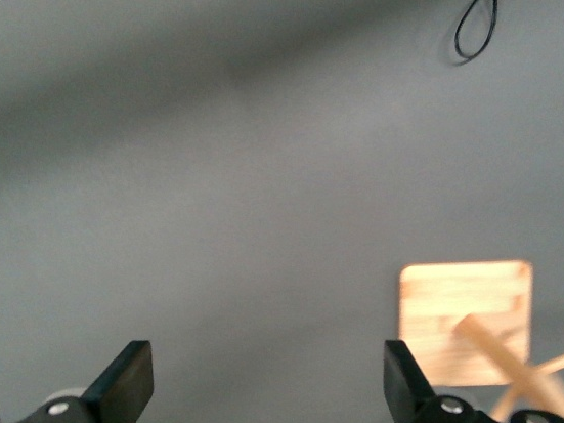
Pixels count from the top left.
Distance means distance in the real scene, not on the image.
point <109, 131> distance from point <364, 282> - 0.37 meters
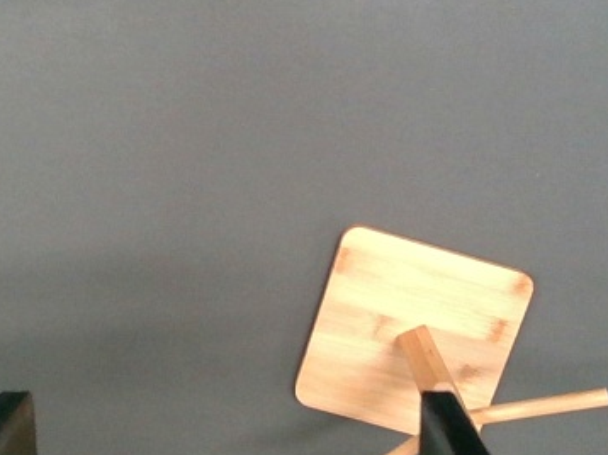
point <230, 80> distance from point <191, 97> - 0.03 meters
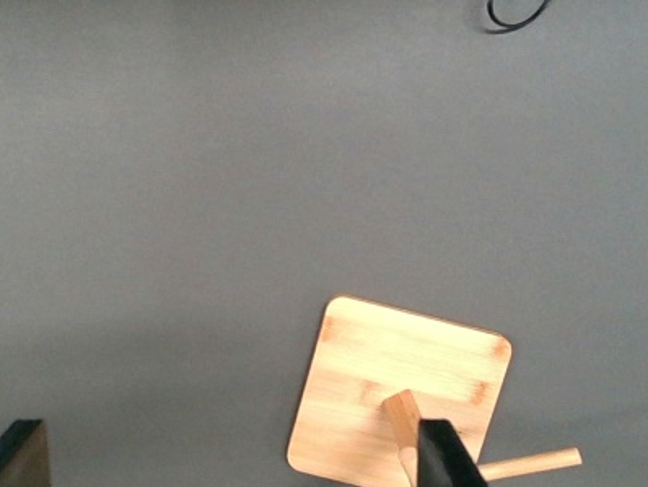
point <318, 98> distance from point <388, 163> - 0.08 meters
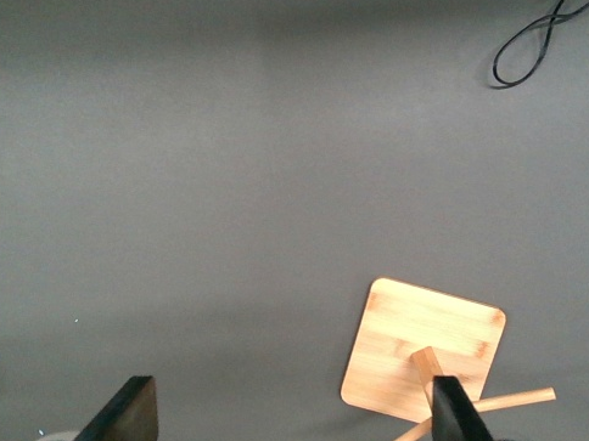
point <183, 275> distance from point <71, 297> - 0.15 meters
